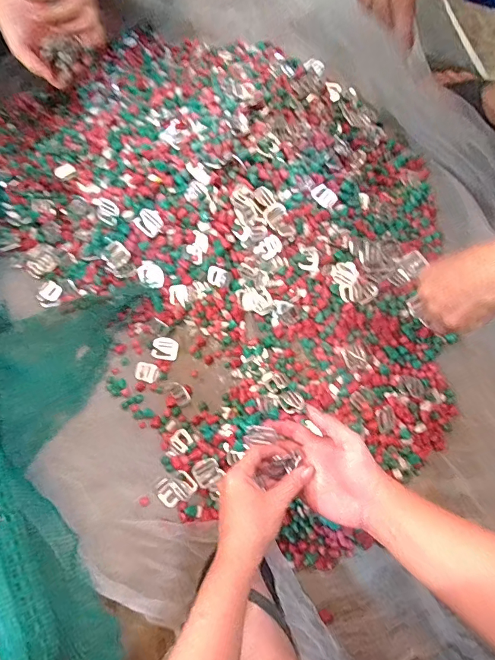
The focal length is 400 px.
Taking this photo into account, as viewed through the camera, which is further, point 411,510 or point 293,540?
point 293,540

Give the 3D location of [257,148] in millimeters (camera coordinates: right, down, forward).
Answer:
(14, -260, 575)

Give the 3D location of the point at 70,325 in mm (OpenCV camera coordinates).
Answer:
(-257, -6, 584)

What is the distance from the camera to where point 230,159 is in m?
0.563

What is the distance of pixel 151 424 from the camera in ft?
1.817

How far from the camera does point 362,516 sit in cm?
38.6

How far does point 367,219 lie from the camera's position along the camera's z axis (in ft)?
2.049

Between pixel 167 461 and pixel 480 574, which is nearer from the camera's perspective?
pixel 480 574

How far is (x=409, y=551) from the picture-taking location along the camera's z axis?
13.62 inches

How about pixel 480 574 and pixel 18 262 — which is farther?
pixel 18 262

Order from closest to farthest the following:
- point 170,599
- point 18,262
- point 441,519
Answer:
point 441,519, point 170,599, point 18,262

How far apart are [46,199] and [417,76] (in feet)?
2.026

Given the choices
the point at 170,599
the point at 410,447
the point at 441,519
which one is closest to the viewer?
the point at 441,519

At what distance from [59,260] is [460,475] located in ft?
2.104

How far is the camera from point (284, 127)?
1.983ft

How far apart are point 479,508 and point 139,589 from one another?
42.5cm

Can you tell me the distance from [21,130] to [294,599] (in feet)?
2.670

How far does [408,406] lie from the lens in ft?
1.830

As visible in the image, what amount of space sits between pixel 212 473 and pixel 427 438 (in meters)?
0.294

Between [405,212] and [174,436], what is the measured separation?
1.610 ft

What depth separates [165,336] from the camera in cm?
59.2

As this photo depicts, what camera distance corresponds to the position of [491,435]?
0.546 metres

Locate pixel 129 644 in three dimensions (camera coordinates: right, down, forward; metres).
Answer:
(-0.141, 0.374, 0.478)
